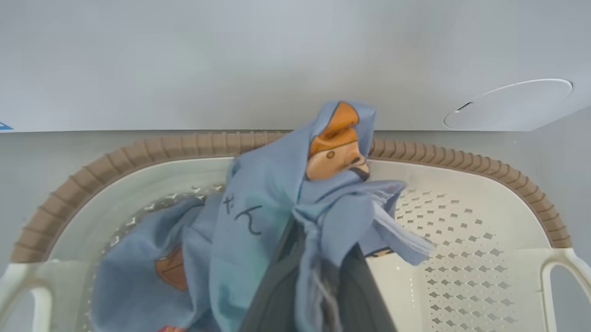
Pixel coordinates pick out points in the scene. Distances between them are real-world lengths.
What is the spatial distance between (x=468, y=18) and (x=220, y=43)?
0.138 meters

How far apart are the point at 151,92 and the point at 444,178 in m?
0.205

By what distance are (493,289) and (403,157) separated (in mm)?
134

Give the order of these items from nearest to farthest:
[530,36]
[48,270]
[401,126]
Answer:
[48,270] < [530,36] < [401,126]

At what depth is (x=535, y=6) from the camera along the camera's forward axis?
145mm

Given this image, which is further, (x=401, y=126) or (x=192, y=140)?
(x=401, y=126)

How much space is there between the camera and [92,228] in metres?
0.149

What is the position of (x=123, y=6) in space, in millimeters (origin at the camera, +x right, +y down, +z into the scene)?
(-74, -68, 130)

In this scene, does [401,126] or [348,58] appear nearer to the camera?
[348,58]

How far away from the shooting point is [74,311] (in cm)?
15.1

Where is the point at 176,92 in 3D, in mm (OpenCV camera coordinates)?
(-79, -49, 205)

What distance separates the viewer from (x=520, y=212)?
17.6 centimetres

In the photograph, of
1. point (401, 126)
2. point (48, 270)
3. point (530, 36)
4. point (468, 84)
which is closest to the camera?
point (48, 270)

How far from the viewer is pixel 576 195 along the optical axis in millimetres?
350

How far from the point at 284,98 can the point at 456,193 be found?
14.8 cm

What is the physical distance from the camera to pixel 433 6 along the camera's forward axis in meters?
0.142

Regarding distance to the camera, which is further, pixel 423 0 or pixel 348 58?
pixel 348 58

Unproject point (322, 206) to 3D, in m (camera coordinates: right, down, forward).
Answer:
(0.008, 0.012, 0.082)

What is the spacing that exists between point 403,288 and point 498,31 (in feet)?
0.756

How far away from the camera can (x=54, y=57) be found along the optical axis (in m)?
0.157

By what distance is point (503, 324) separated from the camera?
19.4 cm

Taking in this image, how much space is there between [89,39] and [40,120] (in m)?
0.116

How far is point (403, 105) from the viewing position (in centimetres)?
26.3
